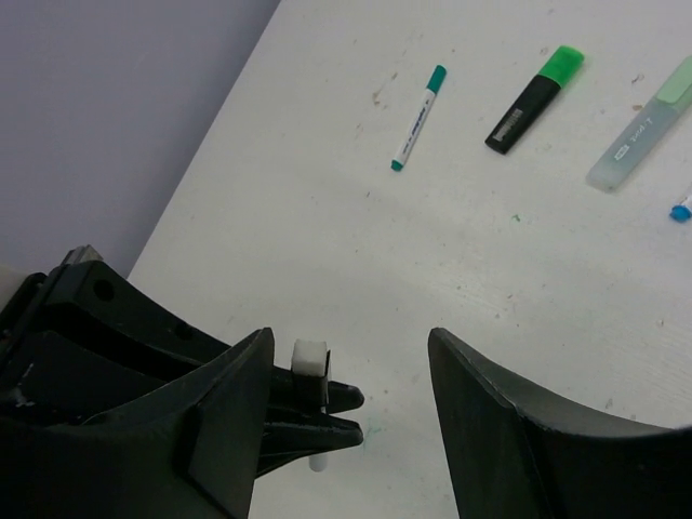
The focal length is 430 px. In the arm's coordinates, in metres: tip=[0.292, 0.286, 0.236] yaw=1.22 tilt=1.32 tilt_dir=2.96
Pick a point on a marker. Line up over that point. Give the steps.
Marker: pixel (438, 76)
Going straight down, the gripper lands at: (510, 383)
Gap right in the picture ≈ -0.029 m
Gap up in the picture ≈ 0.315 m
Picture right, in the arm's axes = (cos(yaw), sin(yaw)) = (cos(1.22), sin(1.22)) = (0.344, 0.939)
Picture up, in the arm's axes = (-sin(yaw), cos(yaw)) = (-0.939, 0.344)
Move = gap right × picture right + gap up × picture up = -0.029 × (0.344, 0.939) + 0.315 × (-0.939, 0.344) = (-0.306, 0.081) m
Target = tip + move = (0.292, 0.286) + (-0.306, 0.081) = (-0.014, 0.367) m
Distance to move = √((-0.306)² + 0.081²) = 0.317 m
Lined up before moving (within 0.02 m)? 0.317 ≥ 0.02, so no
